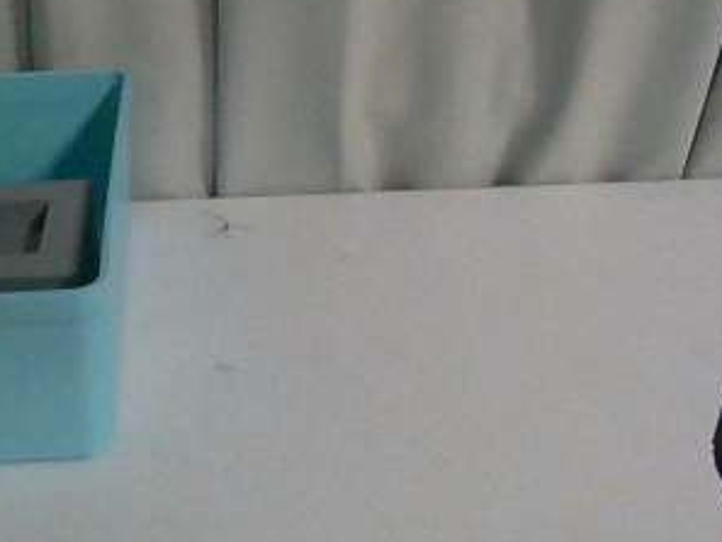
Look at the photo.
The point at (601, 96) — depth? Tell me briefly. Approximately 25.6 inches.
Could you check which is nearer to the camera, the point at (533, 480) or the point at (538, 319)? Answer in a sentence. That would be the point at (533, 480).
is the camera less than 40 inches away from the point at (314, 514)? Yes.
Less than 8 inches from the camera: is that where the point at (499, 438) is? No.
